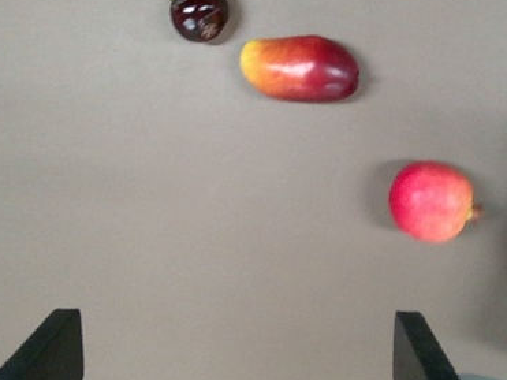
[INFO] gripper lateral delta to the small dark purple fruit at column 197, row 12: Left by 6.4 centimeters
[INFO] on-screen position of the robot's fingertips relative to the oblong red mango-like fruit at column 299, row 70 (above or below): Below
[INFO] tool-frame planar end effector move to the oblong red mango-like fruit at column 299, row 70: Right by 3.8 centimeters, then up by 9.7 centimeters
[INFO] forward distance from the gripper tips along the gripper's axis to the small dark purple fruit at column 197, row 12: 38.5 centimeters
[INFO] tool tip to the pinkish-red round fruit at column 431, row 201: 35.3 centimeters
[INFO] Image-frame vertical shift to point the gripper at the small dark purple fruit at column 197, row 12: Up
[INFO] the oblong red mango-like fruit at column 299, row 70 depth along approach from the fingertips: 35.5 centimeters
